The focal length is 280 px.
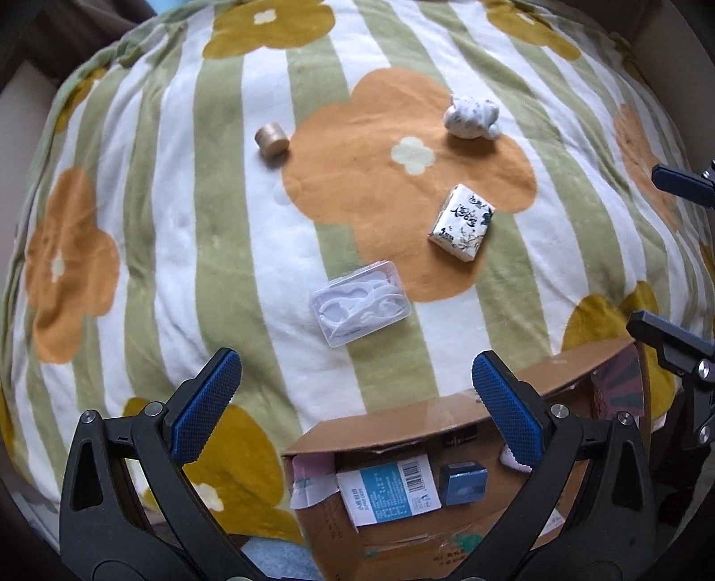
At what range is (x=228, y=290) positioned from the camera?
268 millimetres

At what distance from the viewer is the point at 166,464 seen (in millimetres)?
50

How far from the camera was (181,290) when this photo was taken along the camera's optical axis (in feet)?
0.908

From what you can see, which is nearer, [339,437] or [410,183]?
[339,437]

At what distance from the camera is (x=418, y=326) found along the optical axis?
249 millimetres

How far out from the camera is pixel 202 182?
11.41 inches

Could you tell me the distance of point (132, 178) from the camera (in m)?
0.285

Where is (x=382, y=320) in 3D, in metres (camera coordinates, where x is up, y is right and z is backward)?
(-0.031, 0.024, -0.238)

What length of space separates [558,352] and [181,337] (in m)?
0.410

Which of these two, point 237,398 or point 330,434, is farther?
point 237,398

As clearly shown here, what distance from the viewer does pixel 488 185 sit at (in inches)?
9.83

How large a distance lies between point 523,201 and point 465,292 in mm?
117

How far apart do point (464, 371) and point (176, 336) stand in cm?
31.2

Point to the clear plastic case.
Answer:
(360,303)

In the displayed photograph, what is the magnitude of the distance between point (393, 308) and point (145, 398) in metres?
0.329

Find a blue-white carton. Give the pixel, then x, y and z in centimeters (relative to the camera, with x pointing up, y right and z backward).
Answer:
(388, 492), at (-18.6, 3.0, -19.6)

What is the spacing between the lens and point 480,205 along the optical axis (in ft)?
0.741

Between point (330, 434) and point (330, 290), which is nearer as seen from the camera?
point (330, 434)

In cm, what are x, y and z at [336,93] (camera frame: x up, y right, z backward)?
(24.7, -2.3, -29.2)
